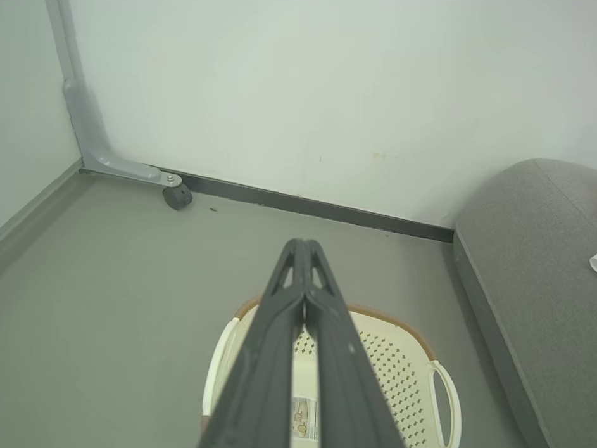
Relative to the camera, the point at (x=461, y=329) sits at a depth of 67.2 cm.
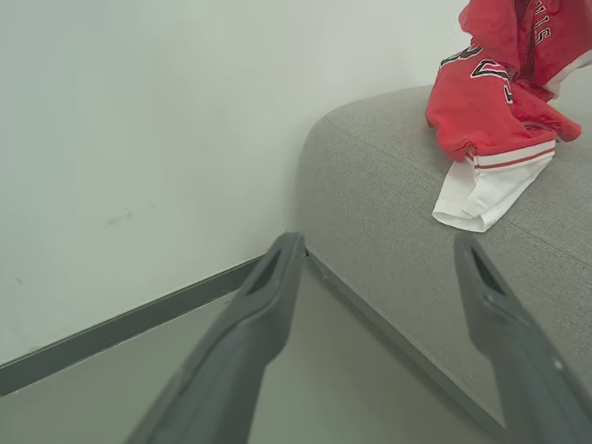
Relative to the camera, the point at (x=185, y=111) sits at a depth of 55.7 cm.
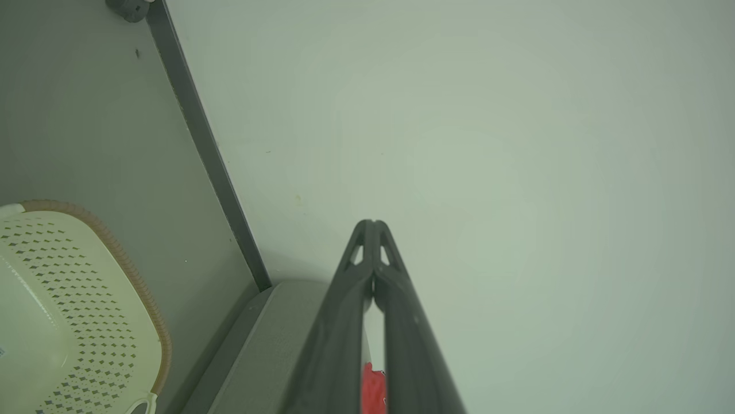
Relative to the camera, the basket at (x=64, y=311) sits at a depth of 36.8 cm.
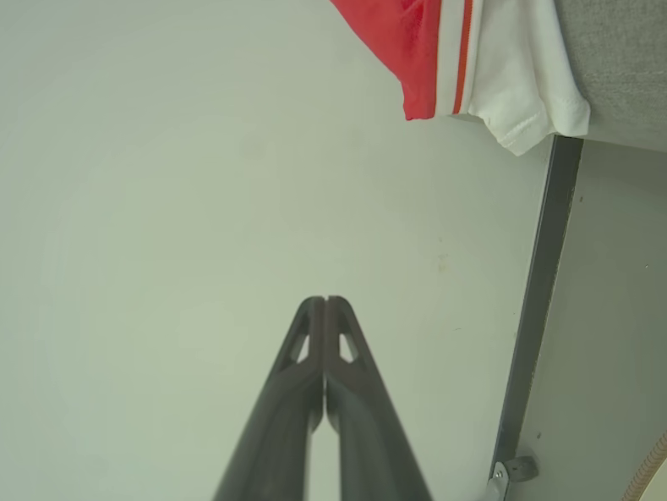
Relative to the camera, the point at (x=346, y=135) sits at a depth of 58.6 cm.
